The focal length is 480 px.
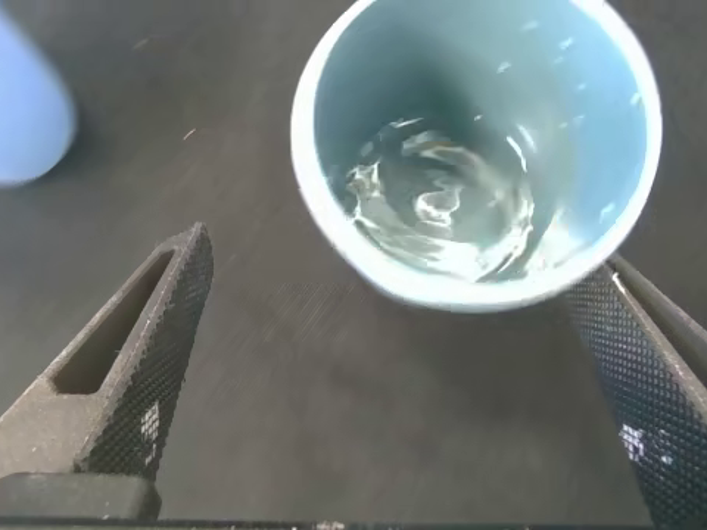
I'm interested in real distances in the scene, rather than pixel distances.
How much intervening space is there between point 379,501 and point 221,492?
0.062 metres

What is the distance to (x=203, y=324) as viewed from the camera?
0.636 feet

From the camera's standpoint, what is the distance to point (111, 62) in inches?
8.23

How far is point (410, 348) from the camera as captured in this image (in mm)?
187

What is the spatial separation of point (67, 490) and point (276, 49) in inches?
7.34

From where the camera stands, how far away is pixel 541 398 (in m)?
0.182

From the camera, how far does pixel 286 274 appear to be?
193 millimetres

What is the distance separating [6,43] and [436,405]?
0.202 metres

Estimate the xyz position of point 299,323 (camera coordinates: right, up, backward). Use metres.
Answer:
(-0.021, -0.023, -0.191)

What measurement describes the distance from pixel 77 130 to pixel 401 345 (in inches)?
6.56

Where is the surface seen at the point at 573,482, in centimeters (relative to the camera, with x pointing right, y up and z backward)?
(8.3, -8.2, -17.8)

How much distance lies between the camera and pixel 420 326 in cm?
18.8

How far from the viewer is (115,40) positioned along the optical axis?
0.210 metres

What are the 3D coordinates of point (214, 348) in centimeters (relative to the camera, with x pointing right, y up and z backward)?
(-5.6, -3.4, -19.2)

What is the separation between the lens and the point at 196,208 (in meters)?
0.199

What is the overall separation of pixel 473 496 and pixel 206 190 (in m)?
0.161

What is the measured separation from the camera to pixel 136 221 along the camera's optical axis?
0.200 metres

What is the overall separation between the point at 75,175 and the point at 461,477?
0.201 m
